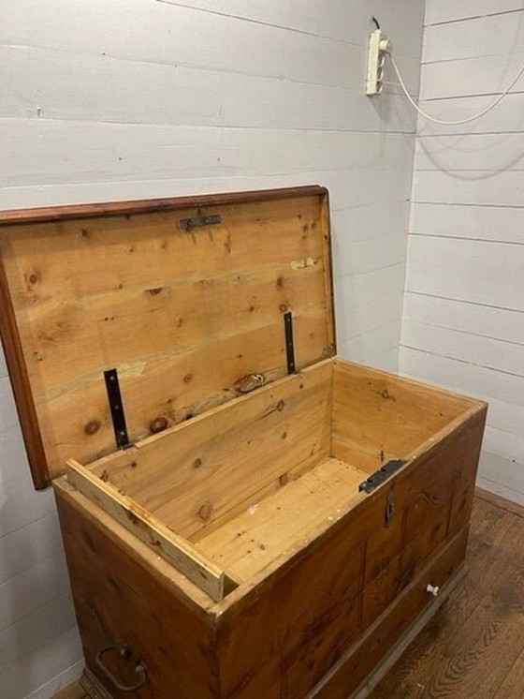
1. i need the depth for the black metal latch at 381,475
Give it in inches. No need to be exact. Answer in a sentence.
The estimated depth of the black metal latch at 381,475 from the camera is 68 inches.
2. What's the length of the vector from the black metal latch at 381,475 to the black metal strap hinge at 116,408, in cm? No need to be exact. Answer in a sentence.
The straight-line distance between the black metal latch at 381,475 and the black metal strap hinge at 116,408 is 68 centimetres.
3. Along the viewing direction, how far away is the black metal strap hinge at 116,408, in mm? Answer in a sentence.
From where the picture was taken, the black metal strap hinge at 116,408 is about 1811 millimetres away.
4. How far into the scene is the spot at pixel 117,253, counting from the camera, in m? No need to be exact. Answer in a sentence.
From the viewpoint of this photo, the spot at pixel 117,253 is 1.75 metres away.
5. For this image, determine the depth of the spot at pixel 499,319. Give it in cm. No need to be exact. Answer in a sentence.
Seen from the camera, the spot at pixel 499,319 lies at a depth of 256 centimetres.
